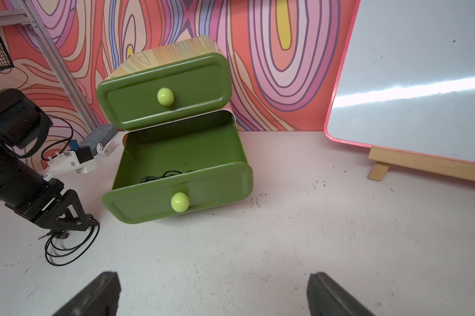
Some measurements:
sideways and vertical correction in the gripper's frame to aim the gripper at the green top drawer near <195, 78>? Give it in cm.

Left: 3.4 cm, up: 7.3 cm.

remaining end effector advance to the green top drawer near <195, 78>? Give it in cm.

Roughly 26.3 cm.

